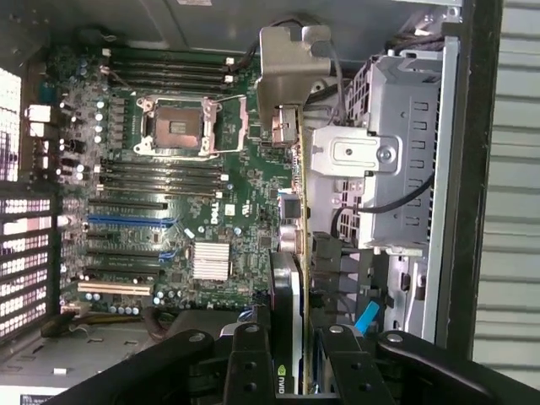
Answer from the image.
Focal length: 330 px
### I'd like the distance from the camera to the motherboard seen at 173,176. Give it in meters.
0.400 m

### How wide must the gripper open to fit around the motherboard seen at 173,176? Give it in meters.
0.282 m

